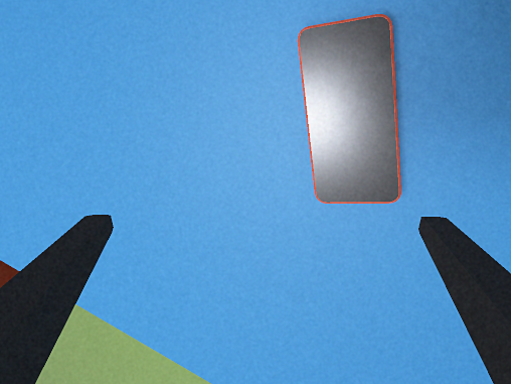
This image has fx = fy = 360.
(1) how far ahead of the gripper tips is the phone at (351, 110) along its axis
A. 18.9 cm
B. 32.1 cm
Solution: A. 18.9 cm
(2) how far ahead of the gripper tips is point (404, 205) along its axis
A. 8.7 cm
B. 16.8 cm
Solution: B. 16.8 cm
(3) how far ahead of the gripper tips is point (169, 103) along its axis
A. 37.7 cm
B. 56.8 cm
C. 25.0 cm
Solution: C. 25.0 cm
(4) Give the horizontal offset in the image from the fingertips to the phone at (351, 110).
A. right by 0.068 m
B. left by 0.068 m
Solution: A. right by 0.068 m
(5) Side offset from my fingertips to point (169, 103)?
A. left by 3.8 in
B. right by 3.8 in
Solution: A. left by 3.8 in
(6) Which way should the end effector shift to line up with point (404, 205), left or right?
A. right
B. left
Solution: A. right
